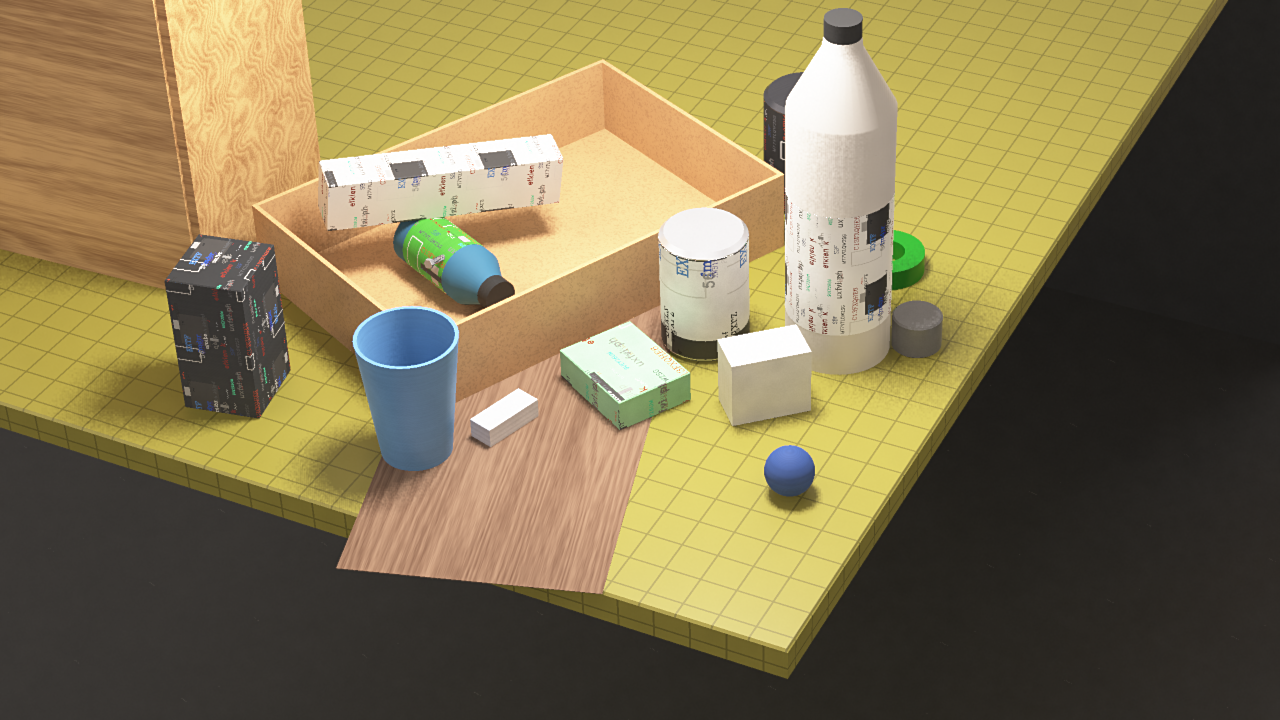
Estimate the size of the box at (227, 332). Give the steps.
True size ≈ 14.8 cm
Endpoints: (215, 236), (239, 415)
Size in the image = sqrt((239 - 215)^2 + (415 - 236)^2) = 181 px
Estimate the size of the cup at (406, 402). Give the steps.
True size ≈ 13.0 cm
Endpoints: (406, 306), (406, 470)
Size in the image = 470 - 306 = 164 px
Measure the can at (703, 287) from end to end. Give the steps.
True size ≈ 12.7 cm
Endpoints: (703, 208), (704, 361)
Size in the image = sqrt((704 - 703)^2 + (361 - 208)^2) = 153 px
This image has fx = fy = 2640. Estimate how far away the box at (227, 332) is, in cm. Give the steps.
Distance from the camera = focal length * true size / size in the image = 2640 * 14.8 / 181 = 215.9 cm
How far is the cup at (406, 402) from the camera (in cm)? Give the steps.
Distance from the camera = focal length * true size / size in the image = 2640 * 13.0 / 164 = 209.3 cm
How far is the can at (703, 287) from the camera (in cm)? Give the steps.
Distance from the camera = focal length * true size / size in the image = 2640 * 12.7 / 153 = 219.1 cm
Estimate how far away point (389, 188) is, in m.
2.252
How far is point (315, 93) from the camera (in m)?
2.571
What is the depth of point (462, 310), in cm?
226.6
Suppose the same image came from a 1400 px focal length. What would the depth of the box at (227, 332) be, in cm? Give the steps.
Distance from the camera = focal length * true size / size in the image = 1400 * 14.8 / 181 = 114.5 cm
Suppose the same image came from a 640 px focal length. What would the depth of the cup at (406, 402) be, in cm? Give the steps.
Distance from the camera = focal length * true size / size in the image = 640 * 13.0 / 164 = 50.7 cm
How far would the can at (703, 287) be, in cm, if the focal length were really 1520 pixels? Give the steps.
Distance from the camera = focal length * true size / size in the image = 1520 * 12.7 / 153 = 126.2 cm
